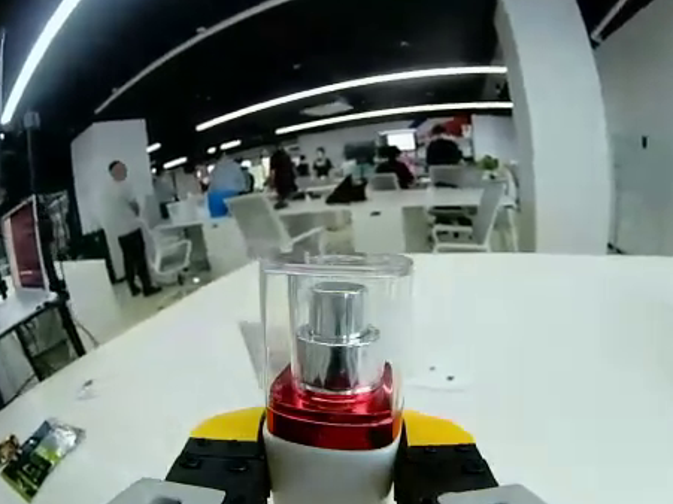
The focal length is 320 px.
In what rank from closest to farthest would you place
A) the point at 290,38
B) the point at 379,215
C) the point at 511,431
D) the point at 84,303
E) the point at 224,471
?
the point at 224,471 → the point at 511,431 → the point at 84,303 → the point at 379,215 → the point at 290,38

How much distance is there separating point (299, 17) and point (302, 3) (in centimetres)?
23.9

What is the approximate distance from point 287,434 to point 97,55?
12.327 feet

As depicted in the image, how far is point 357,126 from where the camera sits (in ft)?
15.805

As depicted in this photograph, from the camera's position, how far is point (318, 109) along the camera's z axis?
474.4 cm

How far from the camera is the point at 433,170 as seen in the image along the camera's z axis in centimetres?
354.1

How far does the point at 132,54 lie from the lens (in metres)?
2.319

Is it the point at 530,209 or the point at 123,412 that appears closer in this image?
the point at 123,412

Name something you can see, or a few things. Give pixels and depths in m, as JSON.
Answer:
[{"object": "pump bottle", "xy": [333, 454], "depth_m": 0.069}, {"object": "white tabletop", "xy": [578, 372], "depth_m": 0.310}]

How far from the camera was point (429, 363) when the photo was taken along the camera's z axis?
0.413 m

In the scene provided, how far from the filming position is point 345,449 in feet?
0.228

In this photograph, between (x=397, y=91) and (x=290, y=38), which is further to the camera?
(x=397, y=91)

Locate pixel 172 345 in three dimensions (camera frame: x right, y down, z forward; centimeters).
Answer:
(-32.2, 18.0, 54.0)

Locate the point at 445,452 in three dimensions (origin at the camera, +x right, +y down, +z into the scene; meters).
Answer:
(0.031, 0.055, 0.070)

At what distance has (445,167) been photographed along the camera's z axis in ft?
11.426

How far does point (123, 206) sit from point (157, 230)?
99.2cm

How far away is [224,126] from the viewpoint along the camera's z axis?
4.959 metres

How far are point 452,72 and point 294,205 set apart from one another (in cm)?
313.3
